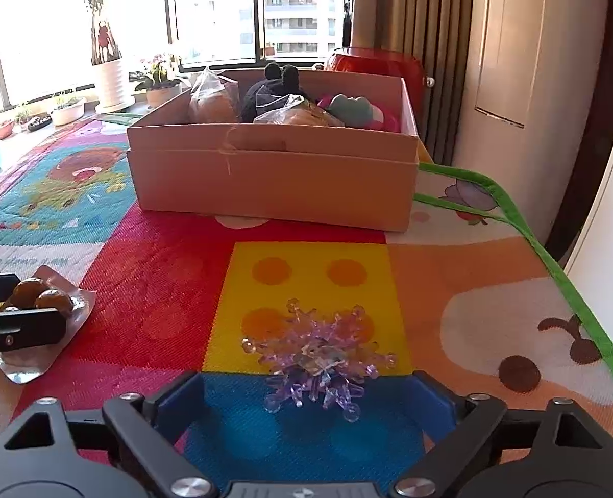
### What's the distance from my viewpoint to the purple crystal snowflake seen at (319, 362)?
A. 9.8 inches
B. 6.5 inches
B

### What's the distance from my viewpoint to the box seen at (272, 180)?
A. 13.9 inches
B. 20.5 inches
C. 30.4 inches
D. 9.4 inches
D

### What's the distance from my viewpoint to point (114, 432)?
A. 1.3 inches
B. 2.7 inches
B

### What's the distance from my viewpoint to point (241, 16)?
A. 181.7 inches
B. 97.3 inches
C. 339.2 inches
B

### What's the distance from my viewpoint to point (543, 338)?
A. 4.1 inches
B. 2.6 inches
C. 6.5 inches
C

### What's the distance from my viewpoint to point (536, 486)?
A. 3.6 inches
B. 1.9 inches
B

